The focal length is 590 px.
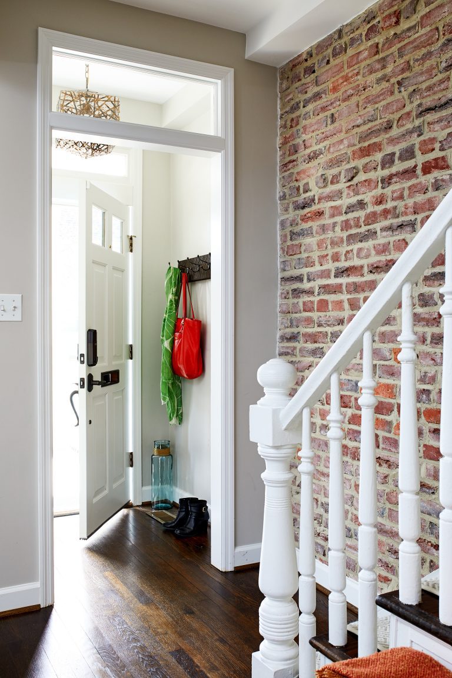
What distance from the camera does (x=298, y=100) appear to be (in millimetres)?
3096

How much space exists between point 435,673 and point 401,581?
0.73ft

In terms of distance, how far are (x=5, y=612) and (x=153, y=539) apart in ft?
3.56

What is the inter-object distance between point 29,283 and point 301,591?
70.5 inches

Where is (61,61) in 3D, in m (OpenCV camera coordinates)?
(-0.76, -1.29, 2.74)

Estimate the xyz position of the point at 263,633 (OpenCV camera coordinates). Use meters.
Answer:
(0.10, 0.80, 1.61)

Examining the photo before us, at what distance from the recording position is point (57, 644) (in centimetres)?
230

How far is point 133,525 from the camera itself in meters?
3.77

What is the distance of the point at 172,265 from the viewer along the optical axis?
439cm

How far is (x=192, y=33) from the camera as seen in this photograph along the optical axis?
2994 mm

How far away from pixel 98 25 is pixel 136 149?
1.42 meters

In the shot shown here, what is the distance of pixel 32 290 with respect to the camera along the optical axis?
2.65 m

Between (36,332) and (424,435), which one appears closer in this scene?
(424,435)

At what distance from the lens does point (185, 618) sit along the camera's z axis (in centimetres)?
253

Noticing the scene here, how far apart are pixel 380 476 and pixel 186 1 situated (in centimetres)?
233

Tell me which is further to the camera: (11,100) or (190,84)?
(190,84)

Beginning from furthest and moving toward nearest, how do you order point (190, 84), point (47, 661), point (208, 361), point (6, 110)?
point (208, 361)
point (190, 84)
point (6, 110)
point (47, 661)

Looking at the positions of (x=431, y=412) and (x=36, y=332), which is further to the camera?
(x=36, y=332)

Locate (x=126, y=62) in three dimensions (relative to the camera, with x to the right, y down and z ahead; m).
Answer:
(-0.48, -1.33, 2.86)

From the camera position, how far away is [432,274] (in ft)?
7.22

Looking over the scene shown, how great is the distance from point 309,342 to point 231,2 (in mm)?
1669

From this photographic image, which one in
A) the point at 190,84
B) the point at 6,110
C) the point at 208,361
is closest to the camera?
the point at 6,110

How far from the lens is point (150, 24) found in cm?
289
